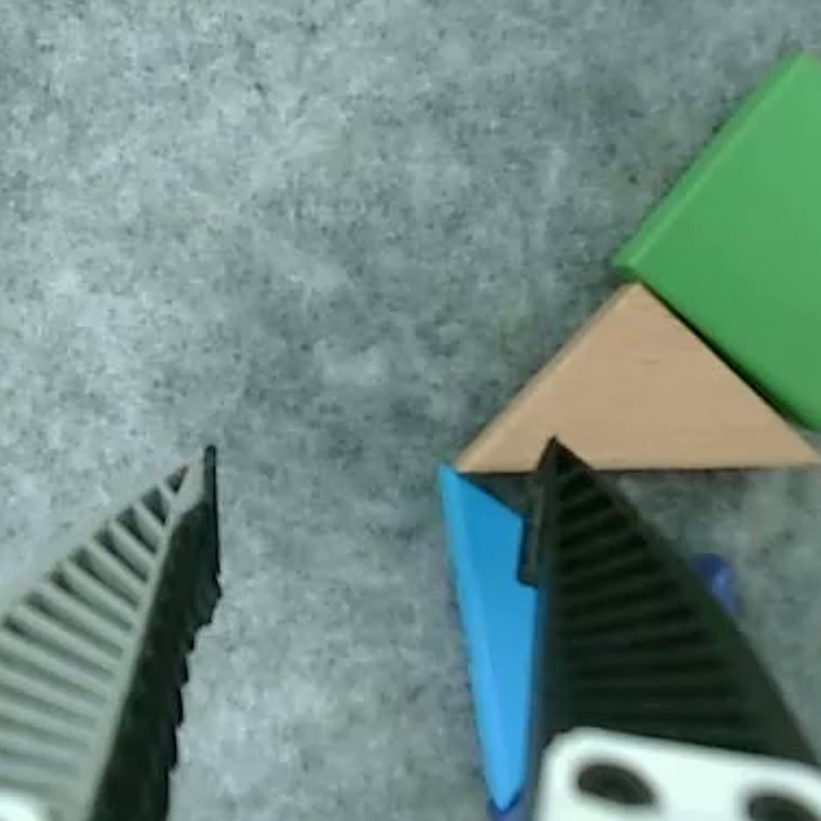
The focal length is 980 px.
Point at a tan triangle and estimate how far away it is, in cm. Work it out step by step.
Location: (634, 397)
Opposite edges: (634, 284), (638, 469)
Apparent span = √((638 − 634)² + (469 − 284)²) = 185 px
Real span ≈ 2.4 cm
Depth = focal length × real span / apparent span = 980 × 2.4 / 185 = 12.7 cm
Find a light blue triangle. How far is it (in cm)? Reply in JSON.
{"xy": [486, 630], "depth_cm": 13.2}
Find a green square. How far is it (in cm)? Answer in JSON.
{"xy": [809, 238], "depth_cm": 12.5}
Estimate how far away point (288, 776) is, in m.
0.141
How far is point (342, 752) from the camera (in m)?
0.140
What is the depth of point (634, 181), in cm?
13.4
